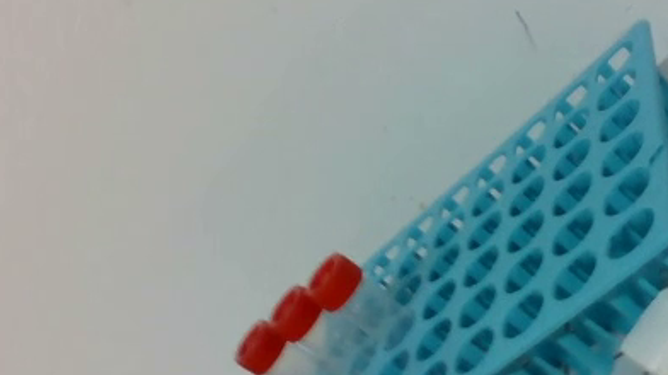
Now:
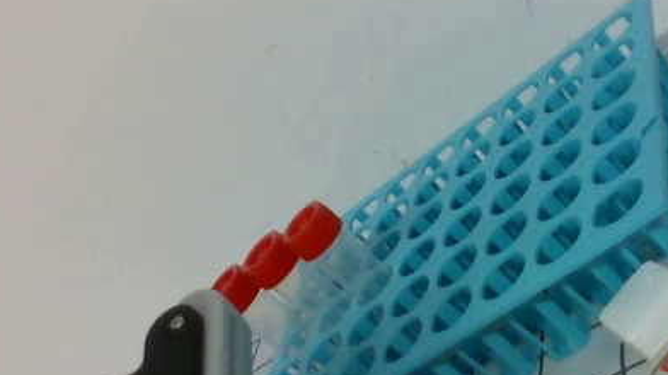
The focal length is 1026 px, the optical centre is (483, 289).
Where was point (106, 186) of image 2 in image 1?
[134, 250]
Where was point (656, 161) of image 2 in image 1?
[666, 188]
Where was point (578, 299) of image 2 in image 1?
[599, 330]
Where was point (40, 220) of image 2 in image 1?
[72, 288]
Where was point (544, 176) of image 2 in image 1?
[557, 211]
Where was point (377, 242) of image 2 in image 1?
[399, 287]
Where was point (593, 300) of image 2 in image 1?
[614, 331]
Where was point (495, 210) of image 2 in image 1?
[511, 248]
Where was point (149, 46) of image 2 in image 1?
[165, 112]
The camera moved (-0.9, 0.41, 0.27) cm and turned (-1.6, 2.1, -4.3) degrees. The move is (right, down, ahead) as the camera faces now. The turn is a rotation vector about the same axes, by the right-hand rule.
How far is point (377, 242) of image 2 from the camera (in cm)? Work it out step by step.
In image 1: (399, 287)
Lens distortion: small
Without the rotation = (399, 287) rotated by (1.6, -2.1, 4.3) degrees = (362, 251)
Disparity in x = 362 - 377 = -15 px
Pixels from centre = 362 - 483 = -121 px
Depth = (focal length * move right - pixels from centre * move ahead) / disparity = (1026 * (-0.9) - (-121) * 0.27) / (-15) = (-923.4 - (-32.67)) / (-15) = -890.73 / (-15) = 59.4 cm
